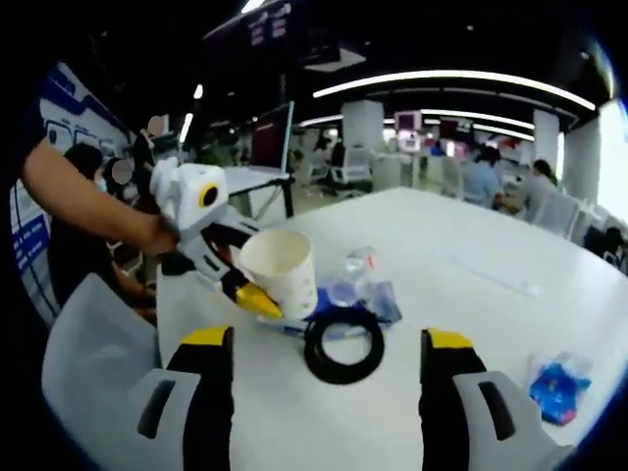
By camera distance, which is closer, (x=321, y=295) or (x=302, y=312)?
(x=302, y=312)

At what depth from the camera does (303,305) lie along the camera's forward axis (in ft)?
0.645

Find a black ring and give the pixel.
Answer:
[343, 371]

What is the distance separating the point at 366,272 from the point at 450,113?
591.4cm

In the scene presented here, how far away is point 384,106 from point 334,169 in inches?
136.07

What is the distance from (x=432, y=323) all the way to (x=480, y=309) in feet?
0.345

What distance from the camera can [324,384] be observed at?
20.1cm

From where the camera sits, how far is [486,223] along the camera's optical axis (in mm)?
598

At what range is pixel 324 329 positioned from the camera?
26.6cm

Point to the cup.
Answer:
[280, 270]

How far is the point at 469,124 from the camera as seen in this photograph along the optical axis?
86.51 inches

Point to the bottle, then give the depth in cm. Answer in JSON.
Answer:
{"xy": [351, 275], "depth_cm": 31.4}

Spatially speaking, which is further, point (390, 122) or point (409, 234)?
point (390, 122)

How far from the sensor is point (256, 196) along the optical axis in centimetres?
185.0

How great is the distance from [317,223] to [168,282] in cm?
46.5

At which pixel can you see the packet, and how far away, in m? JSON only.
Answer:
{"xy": [381, 300], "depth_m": 0.303}

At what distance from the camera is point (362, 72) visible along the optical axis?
11.242 feet

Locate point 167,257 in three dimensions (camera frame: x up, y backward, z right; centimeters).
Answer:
(-5.1, -44.4, -42.0)

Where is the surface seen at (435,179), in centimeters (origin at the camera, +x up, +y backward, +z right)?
(145.9, -443.9, 274.1)

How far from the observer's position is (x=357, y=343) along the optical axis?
0.827 ft

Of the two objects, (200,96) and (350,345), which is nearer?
(350,345)
